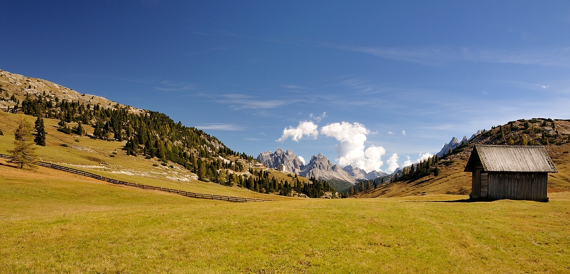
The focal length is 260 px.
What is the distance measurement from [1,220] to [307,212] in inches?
1204

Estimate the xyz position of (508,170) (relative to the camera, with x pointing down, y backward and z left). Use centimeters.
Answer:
(612, -4709, -4061)

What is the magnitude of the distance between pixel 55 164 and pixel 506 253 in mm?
105470

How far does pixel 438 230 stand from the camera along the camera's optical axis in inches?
929

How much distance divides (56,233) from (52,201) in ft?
89.6

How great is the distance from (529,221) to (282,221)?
983 inches

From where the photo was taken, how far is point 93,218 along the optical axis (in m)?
25.1

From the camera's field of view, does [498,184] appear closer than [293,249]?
No

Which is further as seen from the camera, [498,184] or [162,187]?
[162,187]

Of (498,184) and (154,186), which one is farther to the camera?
(154,186)

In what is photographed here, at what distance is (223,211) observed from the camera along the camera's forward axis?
31.4 meters

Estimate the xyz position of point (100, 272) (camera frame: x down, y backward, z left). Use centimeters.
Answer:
(782, -1502, 1070)

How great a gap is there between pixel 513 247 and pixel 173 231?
27.2 meters

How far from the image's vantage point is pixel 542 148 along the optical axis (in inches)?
1983

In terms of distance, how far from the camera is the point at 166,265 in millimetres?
16250

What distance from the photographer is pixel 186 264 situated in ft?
54.5

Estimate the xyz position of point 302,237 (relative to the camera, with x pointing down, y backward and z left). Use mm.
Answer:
(8504, -22047, -1445)

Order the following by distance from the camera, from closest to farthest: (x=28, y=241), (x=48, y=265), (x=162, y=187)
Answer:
(x=48, y=265), (x=28, y=241), (x=162, y=187)

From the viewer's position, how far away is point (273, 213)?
1171 inches

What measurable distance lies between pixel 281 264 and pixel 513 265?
1548 centimetres

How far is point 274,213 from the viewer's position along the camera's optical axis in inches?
1171

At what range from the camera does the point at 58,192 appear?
4616cm

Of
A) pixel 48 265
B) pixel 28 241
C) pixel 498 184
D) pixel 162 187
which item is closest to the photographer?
pixel 48 265
